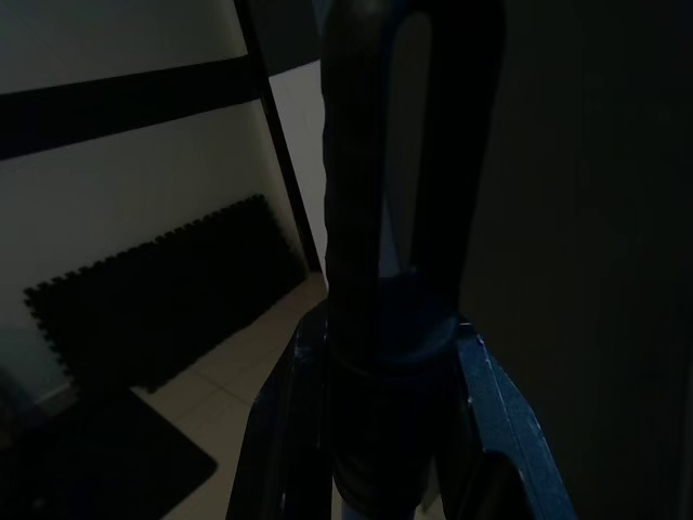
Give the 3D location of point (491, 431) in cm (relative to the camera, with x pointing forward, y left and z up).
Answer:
(6.4, -2.2, -2.6)

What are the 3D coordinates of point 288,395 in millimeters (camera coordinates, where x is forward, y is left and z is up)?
(70, 9, -22)

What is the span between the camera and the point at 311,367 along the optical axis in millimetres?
73

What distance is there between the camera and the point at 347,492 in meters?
0.094

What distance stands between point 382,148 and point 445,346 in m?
0.033

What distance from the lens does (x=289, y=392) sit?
0.070m

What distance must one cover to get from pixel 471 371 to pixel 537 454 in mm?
15

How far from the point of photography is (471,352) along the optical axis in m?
0.075

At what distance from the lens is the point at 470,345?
7.6cm

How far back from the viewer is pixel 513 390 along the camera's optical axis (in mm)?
70

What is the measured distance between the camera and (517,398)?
0.069 m

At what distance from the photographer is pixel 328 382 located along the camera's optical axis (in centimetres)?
7.3

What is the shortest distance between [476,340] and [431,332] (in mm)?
12

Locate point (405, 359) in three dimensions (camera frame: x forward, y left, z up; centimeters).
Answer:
(6.8, -0.9, -1.6)

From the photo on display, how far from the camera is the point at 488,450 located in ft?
0.205
